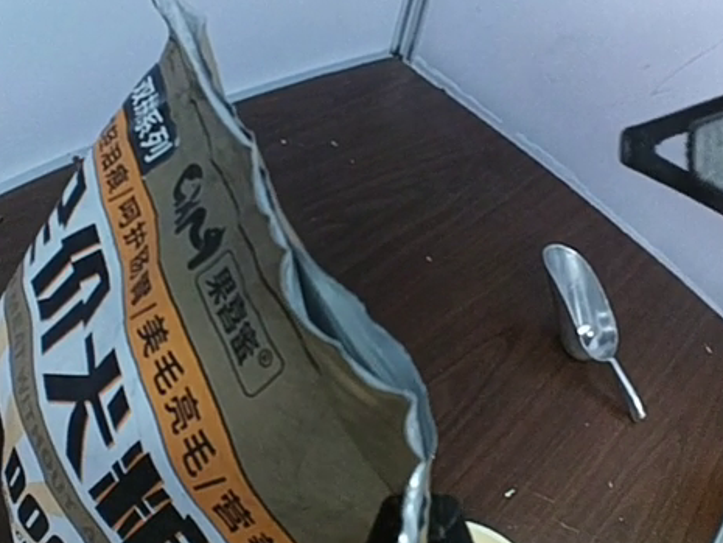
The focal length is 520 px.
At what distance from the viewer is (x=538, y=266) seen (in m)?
0.525

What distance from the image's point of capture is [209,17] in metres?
0.541

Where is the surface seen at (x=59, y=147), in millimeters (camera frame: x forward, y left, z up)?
(517, 345, 135)

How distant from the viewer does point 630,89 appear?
1.830ft

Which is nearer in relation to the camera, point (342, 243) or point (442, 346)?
point (442, 346)

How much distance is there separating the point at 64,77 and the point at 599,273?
24.21 inches

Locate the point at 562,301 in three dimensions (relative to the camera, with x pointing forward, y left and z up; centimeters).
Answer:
(42.9, -17.3, -2.7)

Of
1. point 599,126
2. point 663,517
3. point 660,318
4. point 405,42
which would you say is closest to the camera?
point 663,517

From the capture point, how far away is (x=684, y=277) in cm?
61.5

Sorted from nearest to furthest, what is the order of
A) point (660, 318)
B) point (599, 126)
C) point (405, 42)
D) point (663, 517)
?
point (663, 517) → point (660, 318) → point (599, 126) → point (405, 42)

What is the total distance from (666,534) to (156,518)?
0.414 meters

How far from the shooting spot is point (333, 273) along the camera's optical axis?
474 mm

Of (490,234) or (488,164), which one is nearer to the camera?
(490,234)

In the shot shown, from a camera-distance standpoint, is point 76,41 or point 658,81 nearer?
point 76,41

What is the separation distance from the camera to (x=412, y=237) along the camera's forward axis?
52.0cm

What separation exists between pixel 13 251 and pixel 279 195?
0.897 feet

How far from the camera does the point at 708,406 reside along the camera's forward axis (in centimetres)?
44.0

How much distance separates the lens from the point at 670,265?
0.622 m

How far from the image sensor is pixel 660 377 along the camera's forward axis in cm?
45.6

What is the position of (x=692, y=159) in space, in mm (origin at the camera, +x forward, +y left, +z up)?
(113, -84, 28)

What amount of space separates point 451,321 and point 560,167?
356 millimetres

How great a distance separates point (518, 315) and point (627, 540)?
231 millimetres

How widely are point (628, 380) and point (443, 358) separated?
0.188 meters
